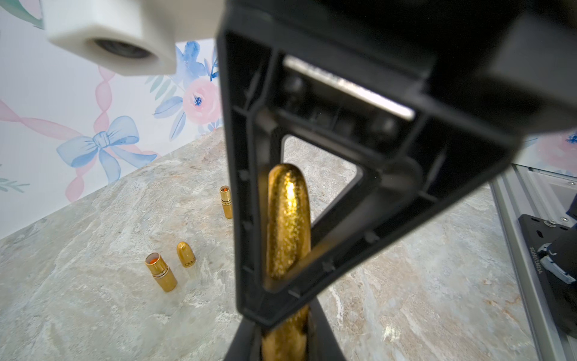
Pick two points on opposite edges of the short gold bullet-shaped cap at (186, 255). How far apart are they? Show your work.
True size: about 3.9 cm
Edge pixels: (180, 242), (191, 266)
Apparent size = sqrt((191 - 180)^2 + (266 - 242)^2) = 26 px
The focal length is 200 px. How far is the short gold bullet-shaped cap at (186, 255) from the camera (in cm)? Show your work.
Depth = focal length * true size / apparent size = 200 * 3.9 / 26 = 30.0 cm
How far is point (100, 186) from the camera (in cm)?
44.0
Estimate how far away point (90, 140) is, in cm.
40.8
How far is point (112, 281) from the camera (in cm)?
27.9
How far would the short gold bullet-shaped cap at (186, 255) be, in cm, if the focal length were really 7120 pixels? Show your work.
Depth = focal length * true size / apparent size = 7120 * 3.9 / 26 = 1068.0 cm
